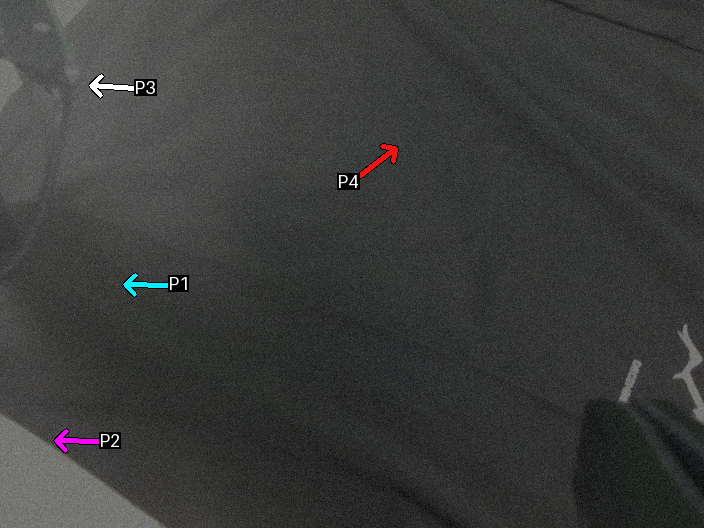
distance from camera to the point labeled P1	39.2 centimeters
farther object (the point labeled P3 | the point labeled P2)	the point labeled P3
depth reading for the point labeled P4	41.7 centimeters
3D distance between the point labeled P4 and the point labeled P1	18.1 centimeters
